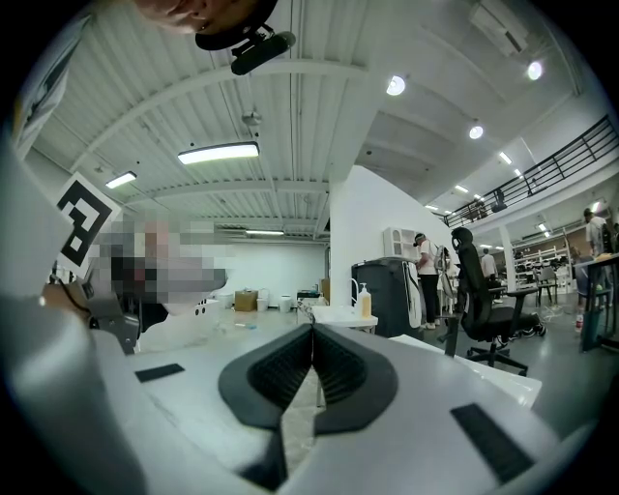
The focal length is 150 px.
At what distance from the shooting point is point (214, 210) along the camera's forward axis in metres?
3.639

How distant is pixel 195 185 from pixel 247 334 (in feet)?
10.531

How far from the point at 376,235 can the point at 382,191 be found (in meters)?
1.218

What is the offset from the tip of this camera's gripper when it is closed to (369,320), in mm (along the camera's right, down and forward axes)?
(456, 496, 929)

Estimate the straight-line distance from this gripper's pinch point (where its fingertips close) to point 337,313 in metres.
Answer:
1.369

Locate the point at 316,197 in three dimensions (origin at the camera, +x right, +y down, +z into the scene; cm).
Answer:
(9.5, -116.3, 312.1)

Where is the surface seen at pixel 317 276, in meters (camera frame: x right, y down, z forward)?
(0.191, 0.937, 5.241)

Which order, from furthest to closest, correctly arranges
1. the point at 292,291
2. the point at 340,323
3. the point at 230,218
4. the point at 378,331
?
1. the point at 292,291
2. the point at 230,218
3. the point at 378,331
4. the point at 340,323

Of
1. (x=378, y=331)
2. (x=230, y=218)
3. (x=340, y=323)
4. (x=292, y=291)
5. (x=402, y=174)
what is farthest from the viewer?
(x=402, y=174)

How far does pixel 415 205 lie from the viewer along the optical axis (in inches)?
130.31

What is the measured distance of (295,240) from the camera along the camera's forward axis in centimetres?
527.5

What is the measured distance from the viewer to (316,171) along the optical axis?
2.330 m

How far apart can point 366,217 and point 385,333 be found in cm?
233.6

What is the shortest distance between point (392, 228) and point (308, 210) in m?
2.074

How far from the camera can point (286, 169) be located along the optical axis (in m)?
2.277

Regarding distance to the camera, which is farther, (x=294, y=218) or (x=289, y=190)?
(x=294, y=218)

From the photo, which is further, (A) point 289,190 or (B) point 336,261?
(A) point 289,190

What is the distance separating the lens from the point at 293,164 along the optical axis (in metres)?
2.161

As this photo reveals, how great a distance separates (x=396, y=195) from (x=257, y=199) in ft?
11.149

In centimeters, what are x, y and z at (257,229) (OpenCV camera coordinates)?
(-176.7, -66.7, 453.0)

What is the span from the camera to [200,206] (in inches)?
131.73

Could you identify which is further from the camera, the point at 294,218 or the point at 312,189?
the point at 294,218

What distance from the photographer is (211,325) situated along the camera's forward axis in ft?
7.794

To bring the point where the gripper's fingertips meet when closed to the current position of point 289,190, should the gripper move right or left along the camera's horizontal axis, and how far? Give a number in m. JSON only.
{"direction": "left", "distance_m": 0.414}

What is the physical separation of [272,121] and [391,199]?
3.044m

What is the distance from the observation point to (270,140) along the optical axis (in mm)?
1667

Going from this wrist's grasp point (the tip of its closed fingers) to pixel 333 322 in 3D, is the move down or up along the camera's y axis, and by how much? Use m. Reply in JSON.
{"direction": "down", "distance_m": 0.480}
